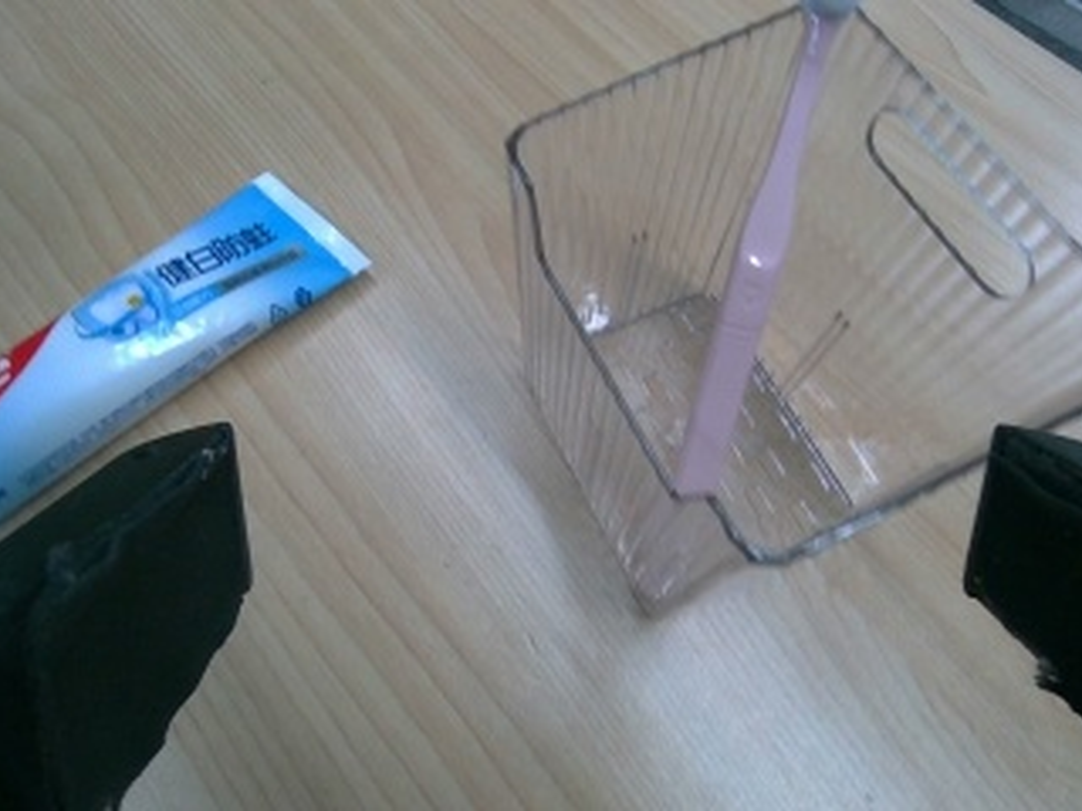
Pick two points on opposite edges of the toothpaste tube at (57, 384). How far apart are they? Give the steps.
Actual size ≈ 3.9 cm
Opposite edges: (25, 338), (98, 444)
Apparent size = √((98 - 25)² + (444 - 338)²) = 129 px
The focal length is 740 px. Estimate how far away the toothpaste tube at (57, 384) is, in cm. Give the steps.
Depth = focal length · actual size / apparent size = 740 · 3.9 / 129 = 22.4 cm
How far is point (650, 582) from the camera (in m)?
0.20
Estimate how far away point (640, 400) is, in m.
0.26
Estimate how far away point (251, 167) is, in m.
0.29
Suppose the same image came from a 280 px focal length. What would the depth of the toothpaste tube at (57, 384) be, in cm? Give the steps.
Depth = focal length · actual size / apparent size = 280 · 3.9 / 129 = 8.5 cm
